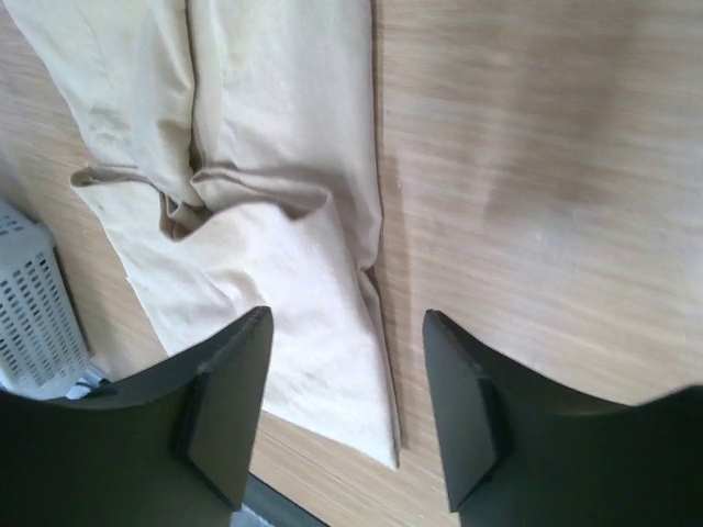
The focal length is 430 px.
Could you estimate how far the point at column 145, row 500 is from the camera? It's about 6.6 cm away.
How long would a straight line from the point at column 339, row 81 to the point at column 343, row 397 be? About 18.8 cm, straight-line.
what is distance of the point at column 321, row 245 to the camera 18.8 cm, roughly.
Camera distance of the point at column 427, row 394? 25.2 cm from the camera.
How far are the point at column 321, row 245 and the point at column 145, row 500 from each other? It comes to 13.1 cm.
